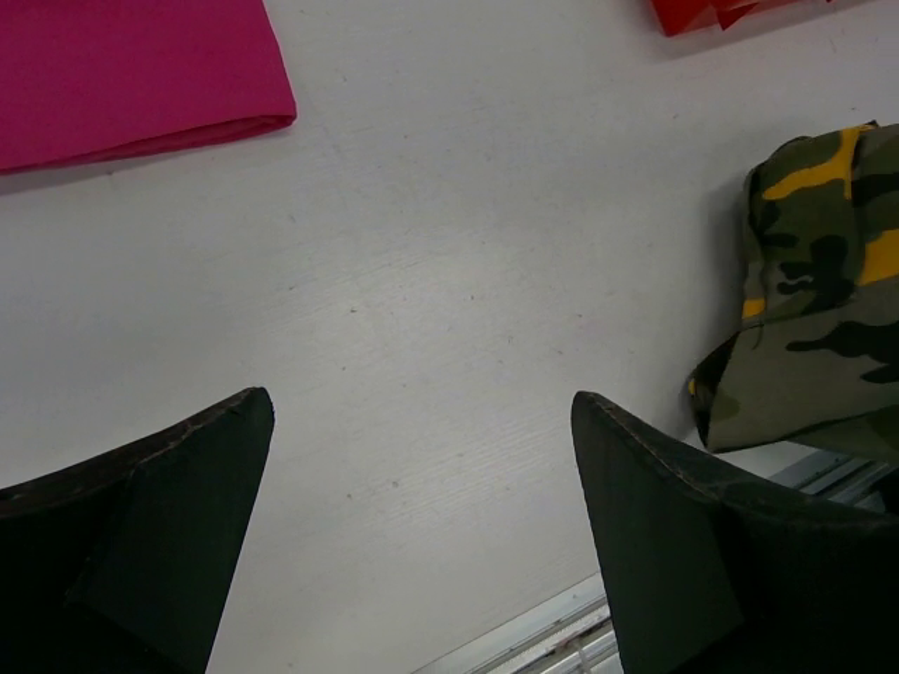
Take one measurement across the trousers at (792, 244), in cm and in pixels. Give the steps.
Actual size ≈ 25.3 cm
Endpoints: (792, 139), (792, 440)
Apparent size = 440 - 139 = 301 px
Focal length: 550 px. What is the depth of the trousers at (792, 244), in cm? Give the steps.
Depth = focal length × actual size / apparent size = 550 × 25.3 / 301 = 46.2 cm
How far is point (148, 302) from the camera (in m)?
0.377
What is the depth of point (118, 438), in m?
0.365
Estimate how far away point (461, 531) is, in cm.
41.8
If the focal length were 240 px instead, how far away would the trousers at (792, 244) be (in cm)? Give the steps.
Depth = focal length × actual size / apparent size = 240 × 25.3 / 301 = 20.2 cm
